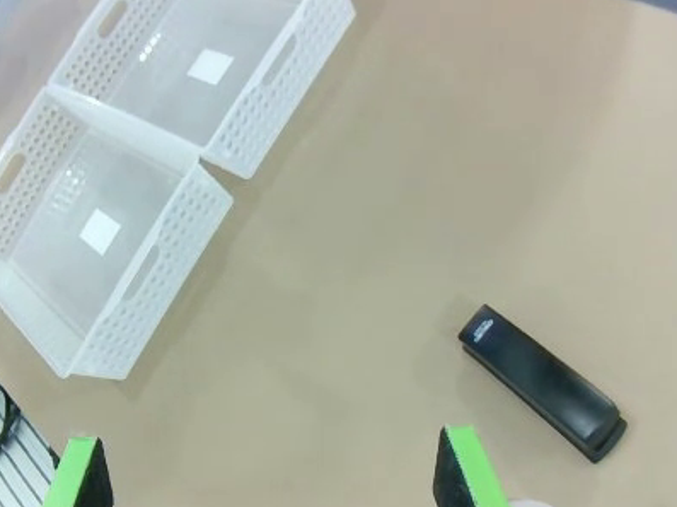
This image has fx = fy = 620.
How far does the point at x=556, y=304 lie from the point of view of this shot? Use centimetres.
39.9
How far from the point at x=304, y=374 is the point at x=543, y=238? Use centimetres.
20.0
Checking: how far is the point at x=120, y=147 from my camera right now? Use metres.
0.634
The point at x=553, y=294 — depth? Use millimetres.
403
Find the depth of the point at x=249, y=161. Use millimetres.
532
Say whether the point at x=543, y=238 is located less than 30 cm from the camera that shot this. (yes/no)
No.
